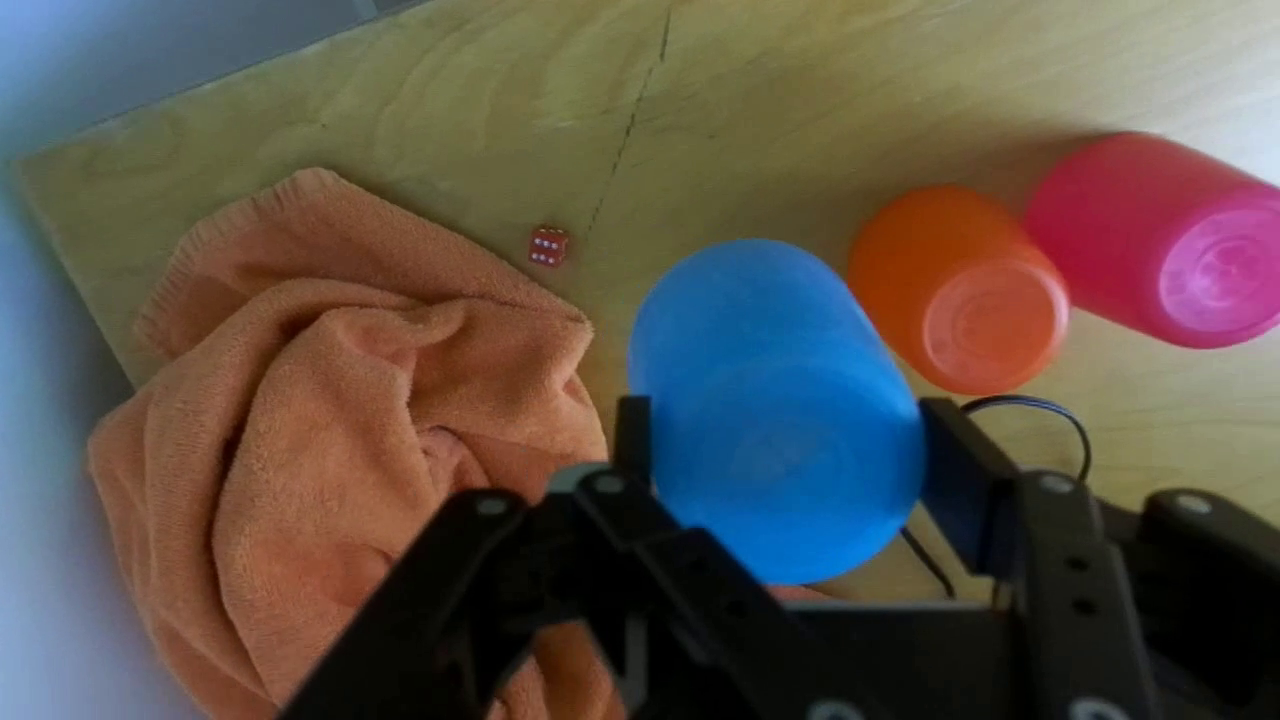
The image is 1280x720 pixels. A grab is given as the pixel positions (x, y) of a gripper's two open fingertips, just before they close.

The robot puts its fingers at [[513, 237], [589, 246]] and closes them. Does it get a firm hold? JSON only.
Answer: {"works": true}

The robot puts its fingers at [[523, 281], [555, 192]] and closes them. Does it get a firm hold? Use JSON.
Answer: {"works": false, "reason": "blocked"}

